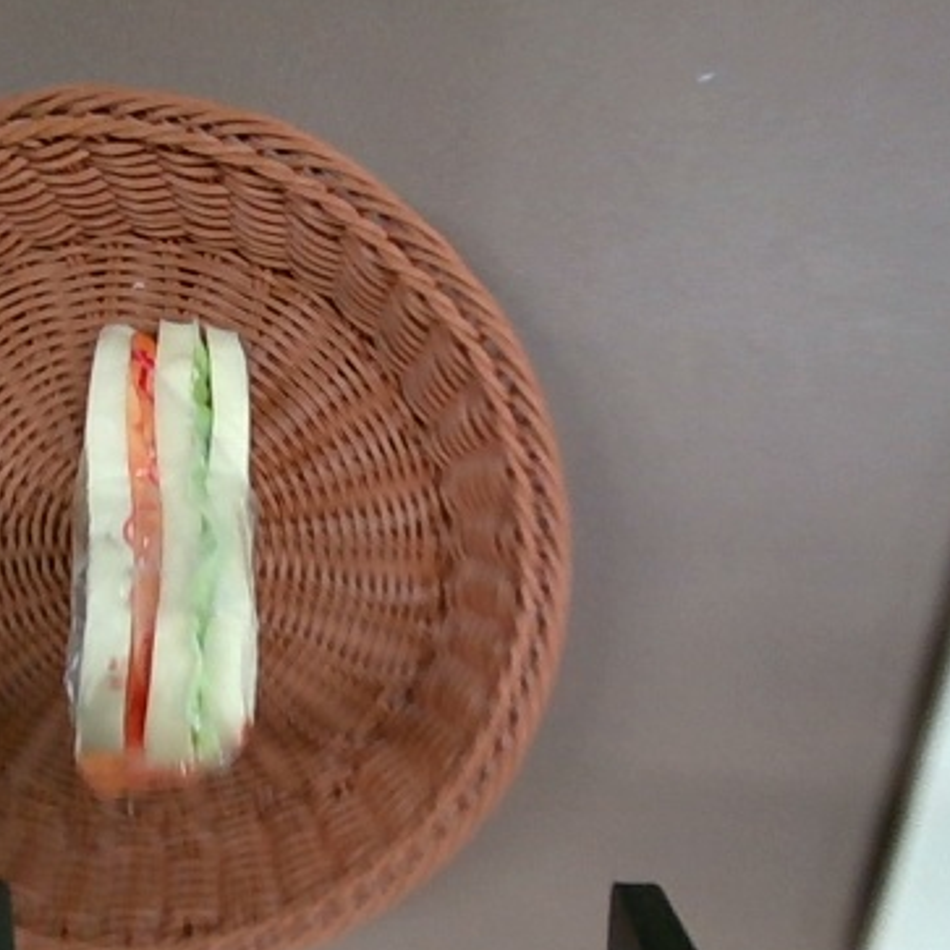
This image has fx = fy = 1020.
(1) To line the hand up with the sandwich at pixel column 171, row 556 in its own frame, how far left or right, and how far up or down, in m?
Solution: 0.052 m left, then 0.035 m up.
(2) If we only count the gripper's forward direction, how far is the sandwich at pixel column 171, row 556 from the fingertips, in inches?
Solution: 5.6 in.
